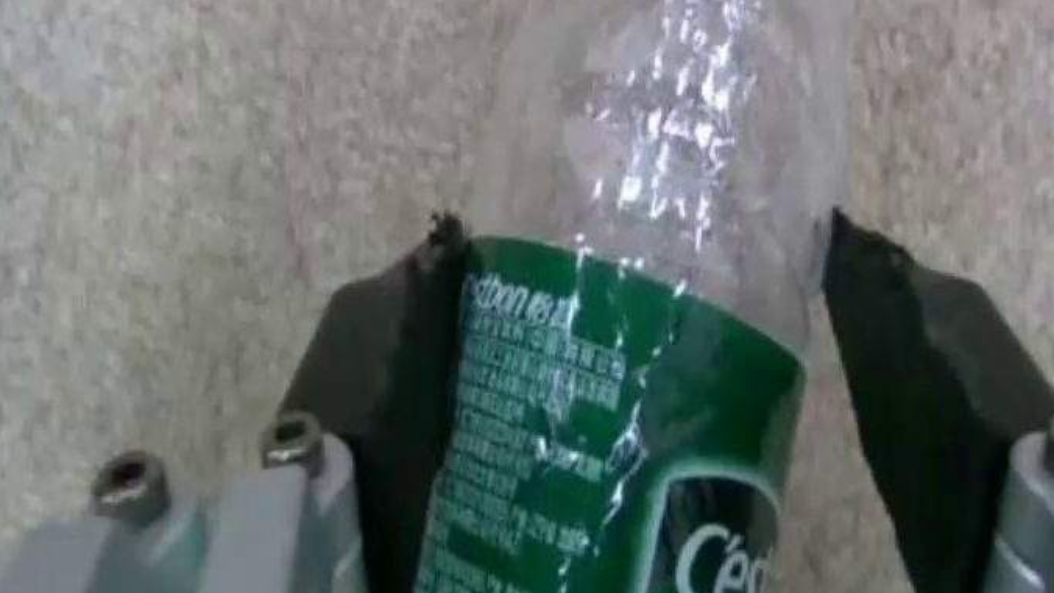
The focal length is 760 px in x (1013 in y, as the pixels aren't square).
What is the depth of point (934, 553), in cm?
9.6
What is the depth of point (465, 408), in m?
0.110
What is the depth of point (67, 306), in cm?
16.7
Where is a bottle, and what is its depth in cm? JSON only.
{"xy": [661, 167], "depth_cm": 11.2}
